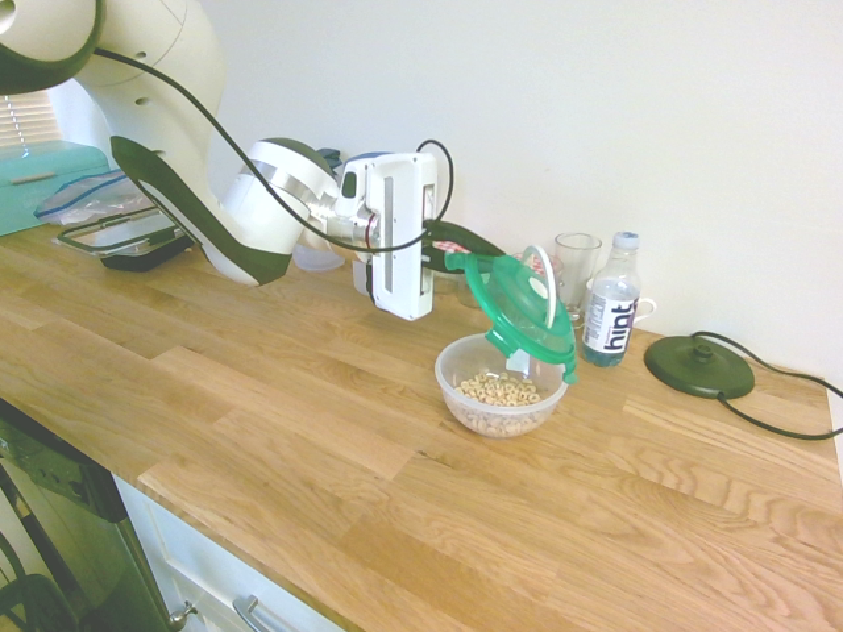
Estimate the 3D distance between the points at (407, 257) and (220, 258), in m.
0.209
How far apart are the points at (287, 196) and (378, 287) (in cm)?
15.5
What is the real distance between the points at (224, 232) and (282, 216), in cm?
8.1
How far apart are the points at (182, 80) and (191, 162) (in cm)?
7.2
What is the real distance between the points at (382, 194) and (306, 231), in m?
0.125
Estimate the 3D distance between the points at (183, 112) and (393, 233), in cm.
26.0
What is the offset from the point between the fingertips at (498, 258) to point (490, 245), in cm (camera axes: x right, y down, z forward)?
-0.8, -1.4, 0.1
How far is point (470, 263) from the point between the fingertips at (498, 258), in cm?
3.1
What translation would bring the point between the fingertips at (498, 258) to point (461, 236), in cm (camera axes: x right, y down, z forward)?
-3.9, -2.6, 1.1
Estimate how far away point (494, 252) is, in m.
0.538
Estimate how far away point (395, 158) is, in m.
0.565
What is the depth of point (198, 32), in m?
0.388
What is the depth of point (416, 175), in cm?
56.0
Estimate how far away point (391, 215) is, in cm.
59.8
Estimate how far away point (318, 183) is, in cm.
61.2
